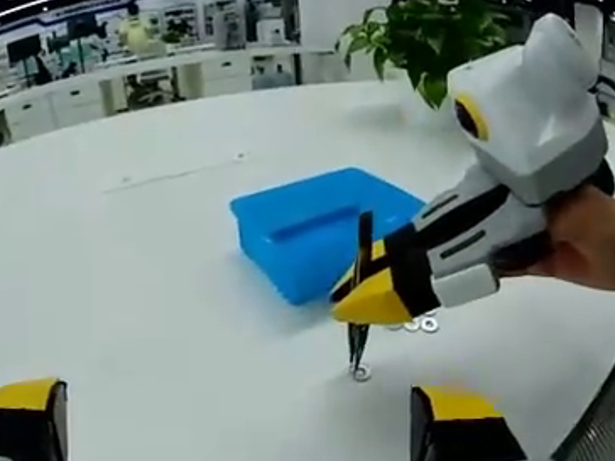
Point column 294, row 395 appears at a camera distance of 22.9 centimetres.
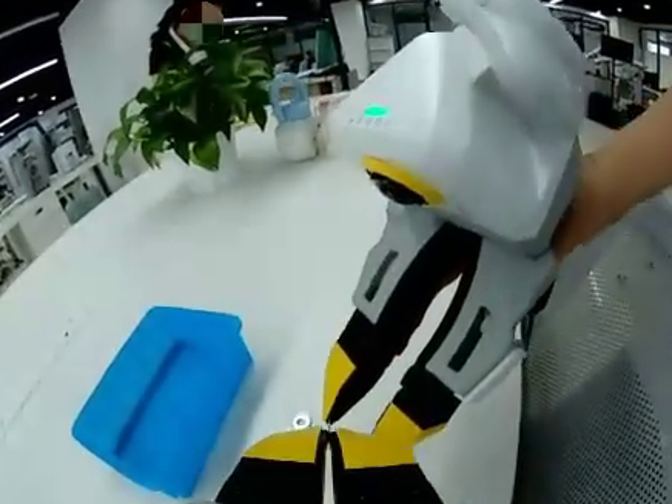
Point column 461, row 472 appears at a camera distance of 18.0 centimetres.
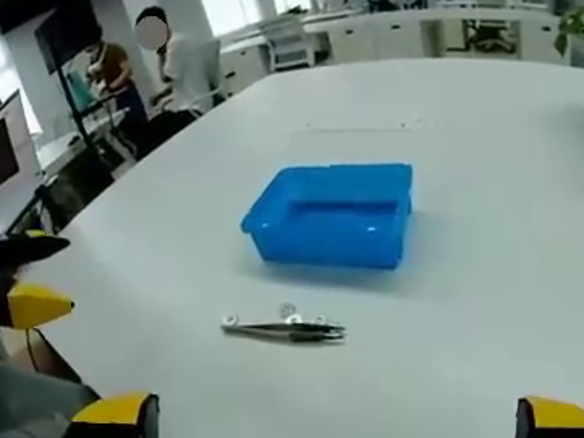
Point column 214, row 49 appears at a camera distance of 217.1 centimetres.
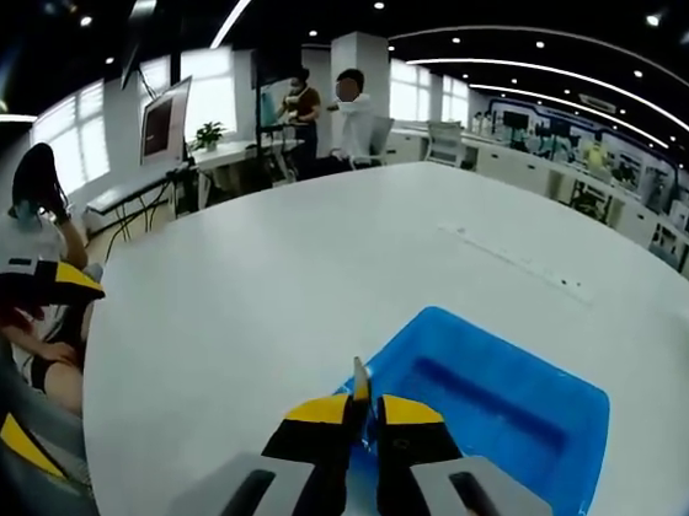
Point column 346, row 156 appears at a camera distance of 200.4 centimetres.
